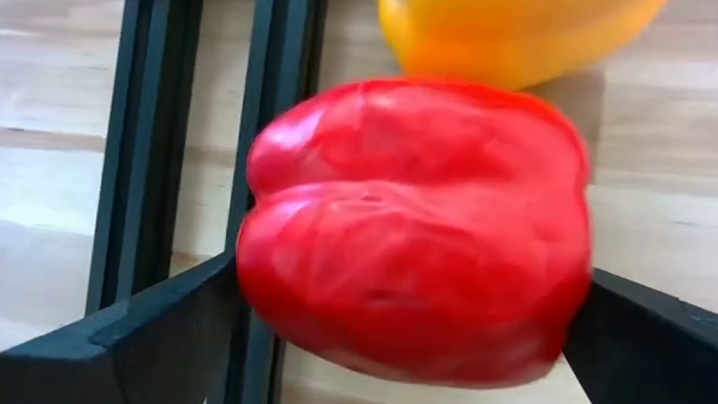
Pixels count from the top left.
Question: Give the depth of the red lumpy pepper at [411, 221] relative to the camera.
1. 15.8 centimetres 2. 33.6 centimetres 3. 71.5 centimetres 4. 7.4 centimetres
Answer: 4

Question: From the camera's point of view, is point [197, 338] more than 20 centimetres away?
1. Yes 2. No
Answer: 2

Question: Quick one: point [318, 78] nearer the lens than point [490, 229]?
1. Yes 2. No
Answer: 2

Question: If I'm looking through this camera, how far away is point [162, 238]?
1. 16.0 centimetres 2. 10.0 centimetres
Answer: 1

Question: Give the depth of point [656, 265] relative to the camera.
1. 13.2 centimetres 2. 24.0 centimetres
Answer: 1

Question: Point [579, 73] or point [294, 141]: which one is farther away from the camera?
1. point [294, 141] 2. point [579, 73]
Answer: 2

